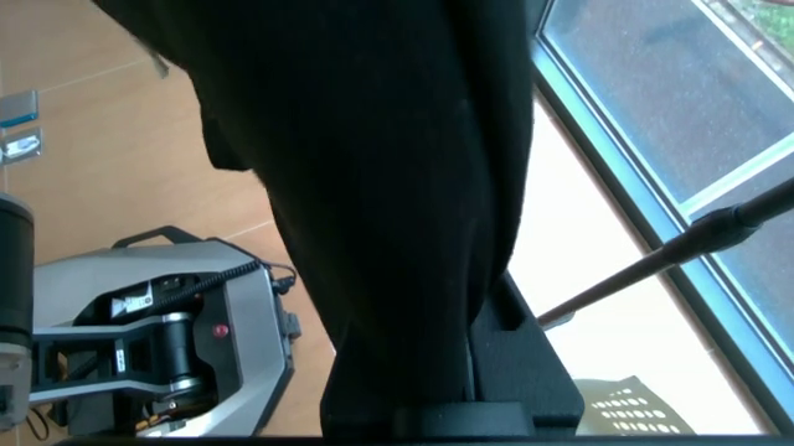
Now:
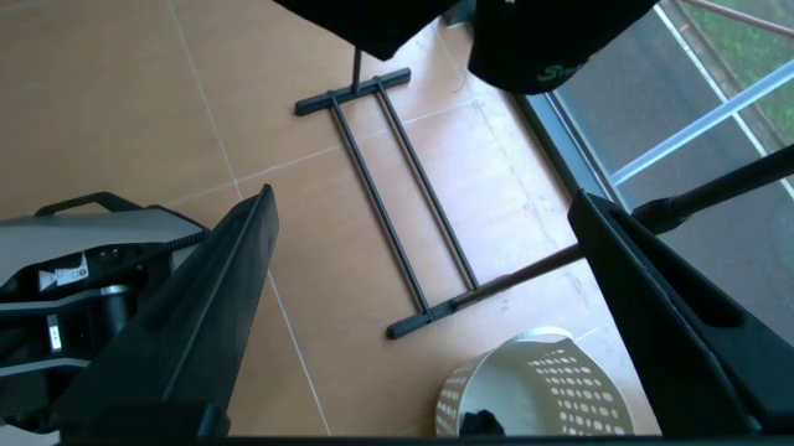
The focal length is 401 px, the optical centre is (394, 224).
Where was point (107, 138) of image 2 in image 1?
[176, 178]
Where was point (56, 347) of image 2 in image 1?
[121, 370]
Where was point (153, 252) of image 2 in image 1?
[209, 281]
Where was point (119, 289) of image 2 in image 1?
[179, 316]
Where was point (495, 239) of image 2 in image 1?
[550, 269]
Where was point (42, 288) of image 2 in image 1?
[114, 314]
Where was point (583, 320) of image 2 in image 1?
[654, 358]
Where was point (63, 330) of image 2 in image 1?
[128, 354]
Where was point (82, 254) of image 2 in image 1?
[148, 283]
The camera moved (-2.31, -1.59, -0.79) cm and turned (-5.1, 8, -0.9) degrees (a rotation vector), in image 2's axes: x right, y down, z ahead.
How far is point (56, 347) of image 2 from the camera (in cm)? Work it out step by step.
Match in image 1: (121, 370)
Lens distortion: too large to triangulate
Depth ≈ 74.4 cm
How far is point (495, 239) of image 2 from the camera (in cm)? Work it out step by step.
Match in image 1: (550, 269)
Lens distortion: small
Without the rotation = (550, 269) rotated by (5.1, -8, 0.9) degrees = (487, 234)
Shift in x = 487 - 495 = -8 px, too small to triangulate
Depth ≈ 118.9 cm
